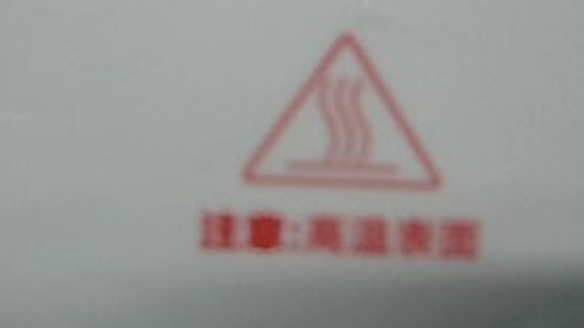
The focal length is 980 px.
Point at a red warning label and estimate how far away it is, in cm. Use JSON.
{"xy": [343, 132], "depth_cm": 8.8}
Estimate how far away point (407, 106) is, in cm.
8.8
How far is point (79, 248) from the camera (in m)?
0.091
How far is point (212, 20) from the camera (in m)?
0.087
